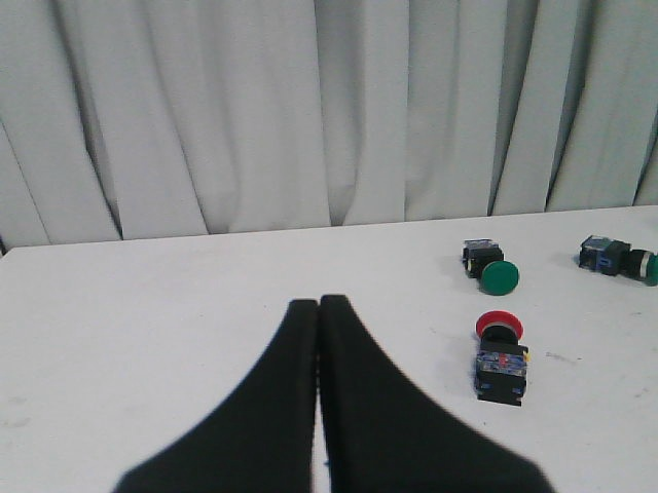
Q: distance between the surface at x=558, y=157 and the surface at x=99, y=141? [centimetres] I'd say 60 centimetres.
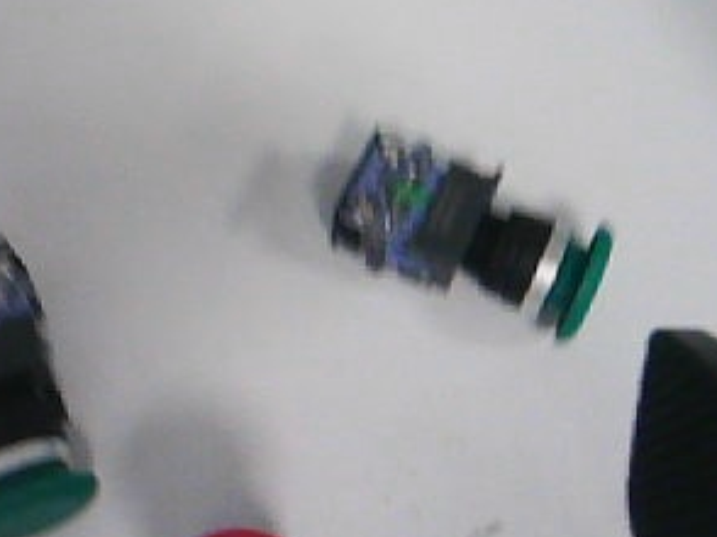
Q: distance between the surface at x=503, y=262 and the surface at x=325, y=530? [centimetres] I'd say 9 centimetres.
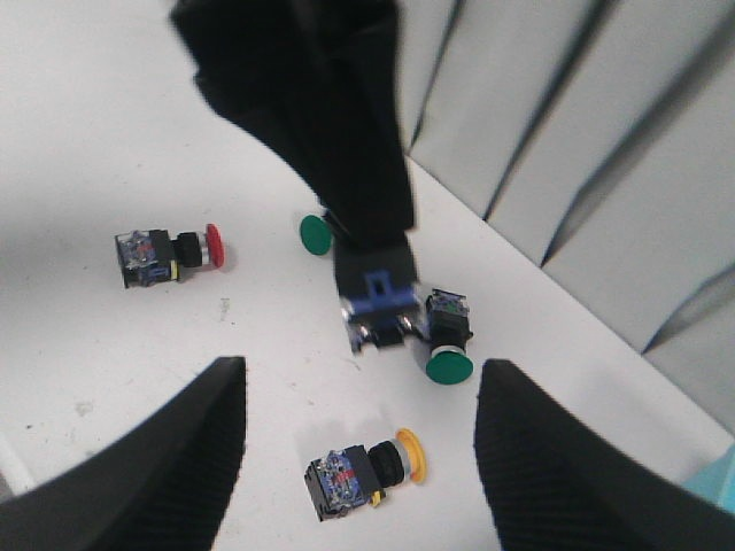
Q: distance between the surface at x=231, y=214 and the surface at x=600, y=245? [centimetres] I'd say 35 centimetres.
